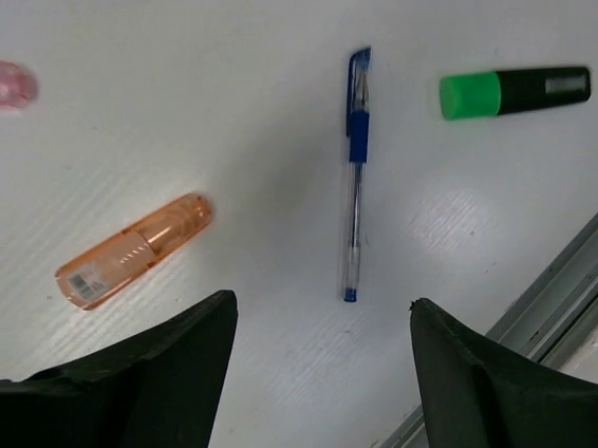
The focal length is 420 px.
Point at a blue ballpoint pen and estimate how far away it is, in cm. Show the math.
Location: (357, 85)
Endpoints: (354, 301), (359, 52)
Span in the image = √((359 - 354)² + (301 - 52)²) = 249 px
True span ≈ 14.6 cm
Depth = focal length × true span / span in the image = 420 × 14.6 / 249 = 24.6 cm
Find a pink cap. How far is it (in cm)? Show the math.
Location: (17, 81)
Endpoints: (19, 66), (19, 108)
Span in the image = 108 - 66 = 42 px
True span ≈ 2.0 cm
Depth = focal length × true span / span in the image = 420 × 2.0 / 42 = 20.0 cm
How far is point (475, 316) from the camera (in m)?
0.28
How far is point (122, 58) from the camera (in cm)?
21.2
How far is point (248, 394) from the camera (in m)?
0.25
